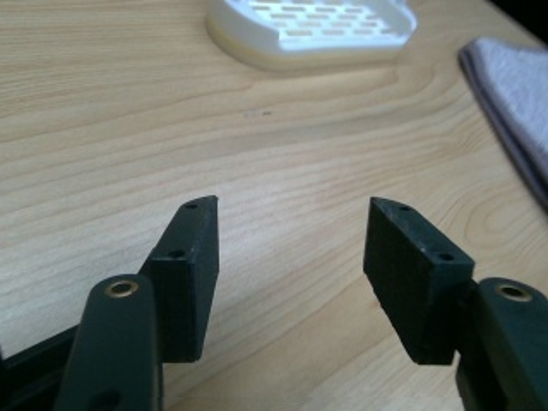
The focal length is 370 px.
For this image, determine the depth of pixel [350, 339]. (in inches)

Its depth is about 5.5 in.

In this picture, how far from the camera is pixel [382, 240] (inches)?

3.6 in.

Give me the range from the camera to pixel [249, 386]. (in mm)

Approximately 117 mm.

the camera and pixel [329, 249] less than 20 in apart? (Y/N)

Y.

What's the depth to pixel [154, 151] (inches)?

Around 6.1 in.

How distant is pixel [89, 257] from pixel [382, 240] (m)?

They're about 0.093 m apart.

